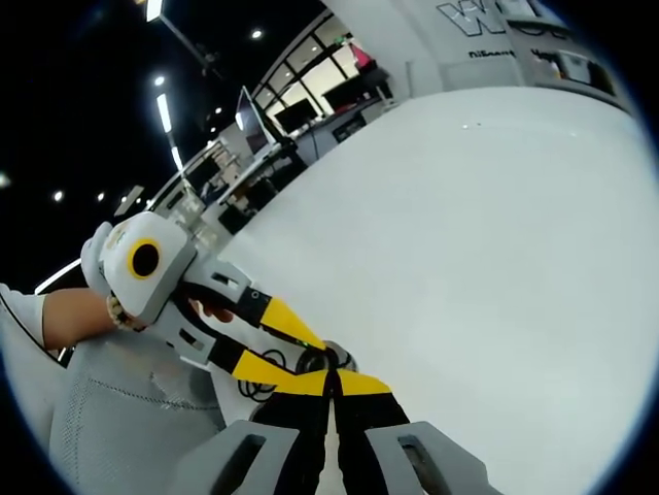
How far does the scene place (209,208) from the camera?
3.102 m

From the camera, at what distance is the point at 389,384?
0.391 feet

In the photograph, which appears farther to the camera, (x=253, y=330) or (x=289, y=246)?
(x=289, y=246)

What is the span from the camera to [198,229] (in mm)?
3806

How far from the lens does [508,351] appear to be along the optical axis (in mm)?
89

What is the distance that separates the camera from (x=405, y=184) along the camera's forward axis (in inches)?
10.76

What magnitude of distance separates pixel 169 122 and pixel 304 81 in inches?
87.70

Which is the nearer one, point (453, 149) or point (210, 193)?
point (453, 149)

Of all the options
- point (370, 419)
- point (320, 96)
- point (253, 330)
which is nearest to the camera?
point (370, 419)

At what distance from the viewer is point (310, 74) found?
8.219 ft

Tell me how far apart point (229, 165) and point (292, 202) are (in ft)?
12.942

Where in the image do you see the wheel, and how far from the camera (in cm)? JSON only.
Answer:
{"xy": [335, 358], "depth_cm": 13.0}

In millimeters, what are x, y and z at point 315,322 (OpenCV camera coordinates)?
(-15, 55, 190)

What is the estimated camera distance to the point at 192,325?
12.8cm

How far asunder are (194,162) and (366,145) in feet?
15.418

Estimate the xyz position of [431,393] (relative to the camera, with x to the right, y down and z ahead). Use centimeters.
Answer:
(5.8, 7.7, 10.1)

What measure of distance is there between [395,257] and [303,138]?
2026 millimetres

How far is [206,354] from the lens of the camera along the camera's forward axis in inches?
4.78
